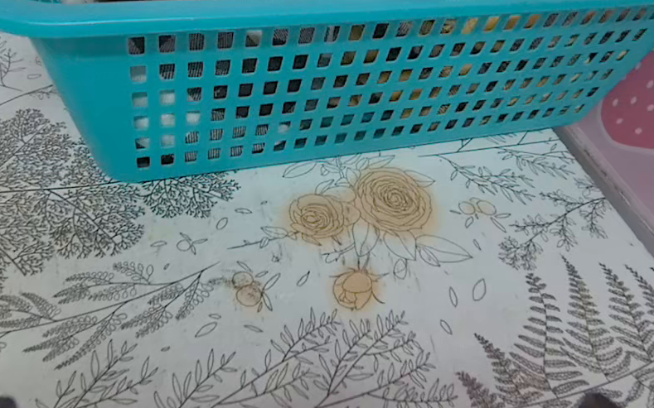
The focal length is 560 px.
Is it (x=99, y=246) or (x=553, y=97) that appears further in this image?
(x=553, y=97)

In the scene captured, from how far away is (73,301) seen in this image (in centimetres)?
22.3

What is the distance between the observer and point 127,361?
0.21 metres

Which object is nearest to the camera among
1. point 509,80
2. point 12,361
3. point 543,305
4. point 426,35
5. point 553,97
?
point 12,361

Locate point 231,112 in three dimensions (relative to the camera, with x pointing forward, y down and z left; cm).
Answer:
(23.8, -3.8, 4.2)

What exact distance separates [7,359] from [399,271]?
0.16 metres

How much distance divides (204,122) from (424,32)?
3.97 inches

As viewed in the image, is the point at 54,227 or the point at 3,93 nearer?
the point at 54,227

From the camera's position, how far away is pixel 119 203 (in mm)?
258

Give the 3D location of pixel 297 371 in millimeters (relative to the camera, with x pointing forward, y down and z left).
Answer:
(219, 56, 12)

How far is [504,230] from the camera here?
0.28m

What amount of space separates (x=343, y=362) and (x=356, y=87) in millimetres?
107

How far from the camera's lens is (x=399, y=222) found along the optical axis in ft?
0.90

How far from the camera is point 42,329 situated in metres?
0.21

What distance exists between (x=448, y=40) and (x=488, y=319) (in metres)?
0.11

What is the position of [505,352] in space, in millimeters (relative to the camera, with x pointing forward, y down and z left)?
(238, 53, -70)

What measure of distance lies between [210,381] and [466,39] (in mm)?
166

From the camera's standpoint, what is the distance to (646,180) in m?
0.36

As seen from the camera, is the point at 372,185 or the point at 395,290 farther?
the point at 372,185

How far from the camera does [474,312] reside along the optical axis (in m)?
0.25

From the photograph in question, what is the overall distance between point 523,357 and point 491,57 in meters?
0.12

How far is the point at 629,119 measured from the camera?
37.2 centimetres

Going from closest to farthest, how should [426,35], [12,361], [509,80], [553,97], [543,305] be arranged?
[12,361] < [426,35] < [543,305] < [509,80] < [553,97]
